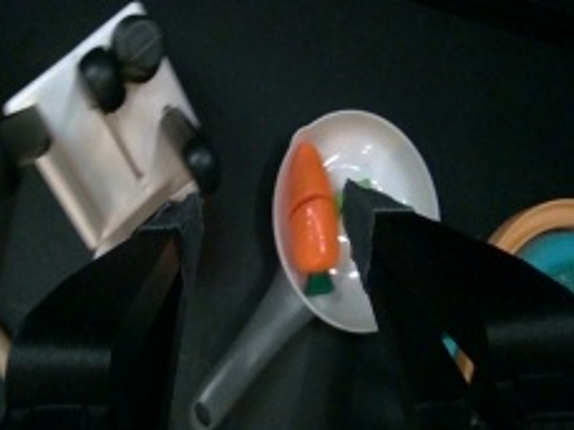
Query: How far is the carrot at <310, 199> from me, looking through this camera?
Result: 25.8 centimeters.
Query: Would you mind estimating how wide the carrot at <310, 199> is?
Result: 3.0 centimeters.
